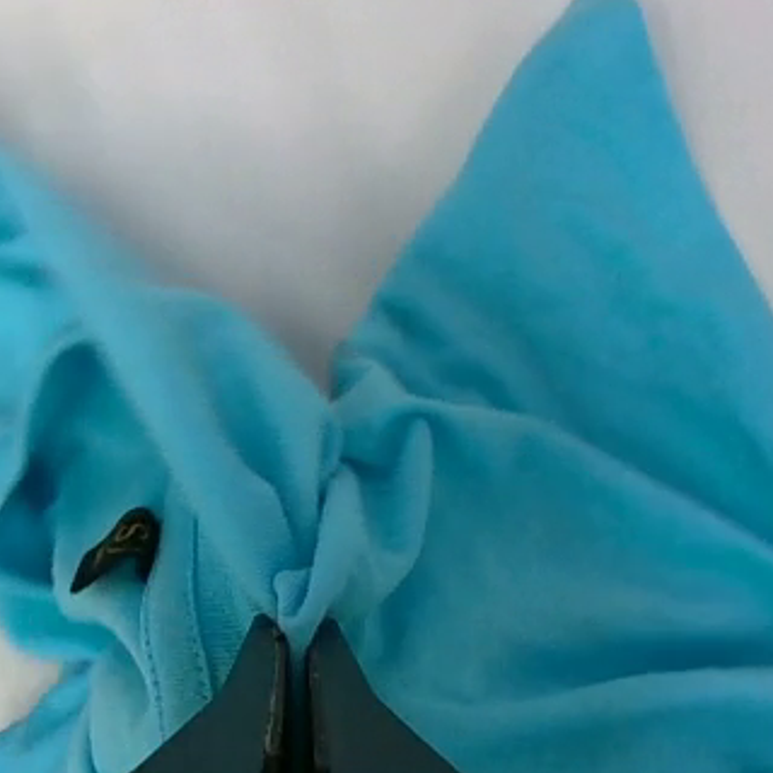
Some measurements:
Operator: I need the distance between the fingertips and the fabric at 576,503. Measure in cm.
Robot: Around 9.2 cm.
